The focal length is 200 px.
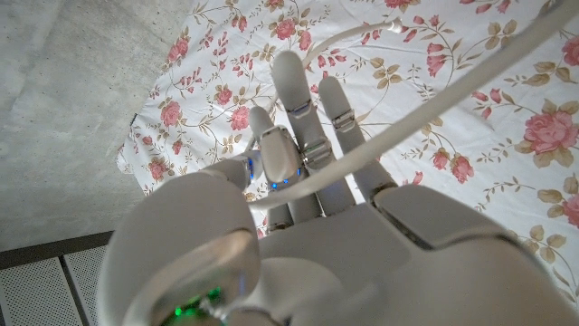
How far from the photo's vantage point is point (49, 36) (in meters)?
0.555

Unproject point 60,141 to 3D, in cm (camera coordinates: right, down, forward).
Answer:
(-80.6, -8.9, 72.1)

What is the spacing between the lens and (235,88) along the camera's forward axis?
536mm

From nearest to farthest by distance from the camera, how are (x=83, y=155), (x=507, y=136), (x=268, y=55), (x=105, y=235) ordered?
(x=507, y=136) < (x=268, y=55) < (x=83, y=155) < (x=105, y=235)

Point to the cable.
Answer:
[425,108]

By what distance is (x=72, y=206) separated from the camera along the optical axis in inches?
35.48

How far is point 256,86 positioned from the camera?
1.673 feet

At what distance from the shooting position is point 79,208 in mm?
929

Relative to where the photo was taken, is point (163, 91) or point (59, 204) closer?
point (163, 91)

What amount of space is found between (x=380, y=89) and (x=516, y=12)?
0.705ft

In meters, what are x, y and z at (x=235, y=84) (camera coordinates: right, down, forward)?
(-0.135, -0.206, 0.538)

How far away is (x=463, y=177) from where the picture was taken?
323mm

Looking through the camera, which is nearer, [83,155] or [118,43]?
[118,43]

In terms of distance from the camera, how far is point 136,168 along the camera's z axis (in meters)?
0.664

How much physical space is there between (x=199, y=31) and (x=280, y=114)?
0.400 meters

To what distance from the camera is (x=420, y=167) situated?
34.8 centimetres

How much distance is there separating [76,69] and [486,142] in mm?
1047

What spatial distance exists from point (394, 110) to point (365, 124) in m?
0.056
